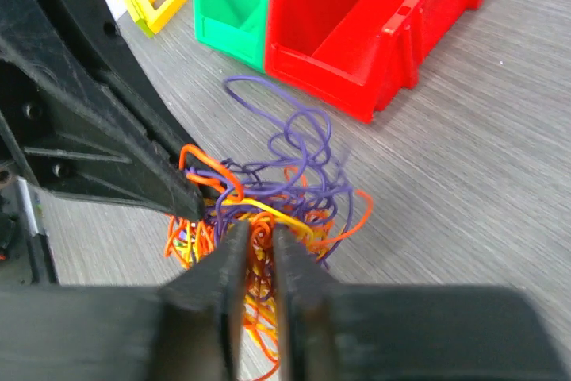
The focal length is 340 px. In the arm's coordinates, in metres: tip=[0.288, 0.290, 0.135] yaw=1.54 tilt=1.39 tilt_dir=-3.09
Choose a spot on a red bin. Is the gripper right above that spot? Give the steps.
Red bin: at (347, 48)
Going straight down, the gripper lands at: (259, 230)
Error right in the picture ≈ 0.041 m
Error up in the picture ≈ 0.220 m
Picture right, in the arm's axes = (cos(yaw), sin(yaw)) = (cos(1.54), sin(1.54)) = (0.031, 1.000)
Picture up, in the arm's axes = (-sin(yaw), cos(yaw)) = (-1.000, 0.031)
Move = error right × picture right + error up × picture up = 0.041 × (0.031, 1.000) + 0.220 × (-1.000, 0.031) = (-0.219, 0.048) m
Target = tip + move = (0.288, 0.290) + (-0.219, 0.048) = (0.069, 0.338) m
Distance to move = √((-0.219)² + 0.048²) = 0.224 m
Lined up (within 0.02 m)? 0.224 ≥ 0.02, so no
